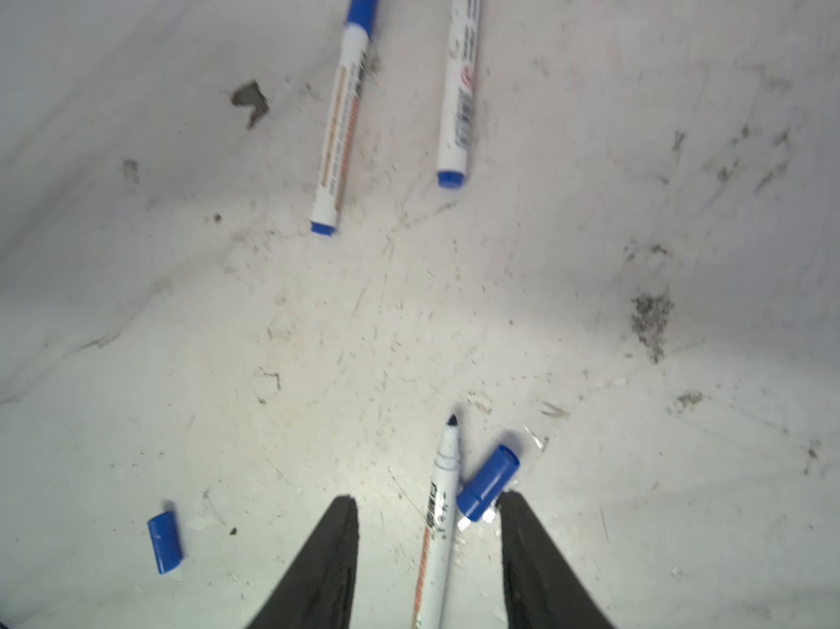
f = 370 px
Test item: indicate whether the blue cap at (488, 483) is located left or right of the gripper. Right
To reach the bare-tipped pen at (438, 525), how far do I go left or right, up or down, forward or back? Right: 0.9 cm, down: 8.3 cm, forward: 5.2 cm
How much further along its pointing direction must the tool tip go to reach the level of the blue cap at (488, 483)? 5.6 cm
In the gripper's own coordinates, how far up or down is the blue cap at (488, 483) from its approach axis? Down: 6.0 cm
